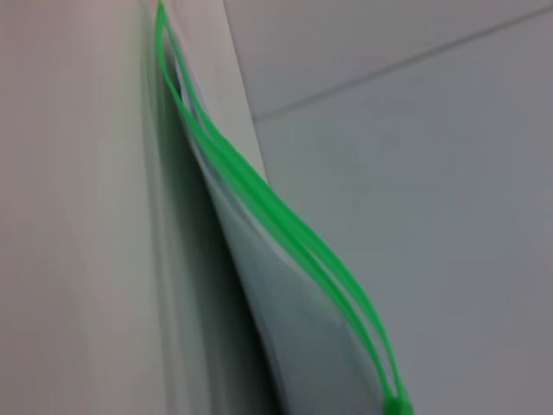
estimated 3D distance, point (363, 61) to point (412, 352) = 32.4 centimeters
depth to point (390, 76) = 59.0 centimeters
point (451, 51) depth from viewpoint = 58.0 centimeters
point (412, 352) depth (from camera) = 46.7 centimeters
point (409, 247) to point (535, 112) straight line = 18.7 centimeters
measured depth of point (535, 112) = 52.7 centimeters
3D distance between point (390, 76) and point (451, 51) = 7.0 centimeters
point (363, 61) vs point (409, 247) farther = point (363, 61)
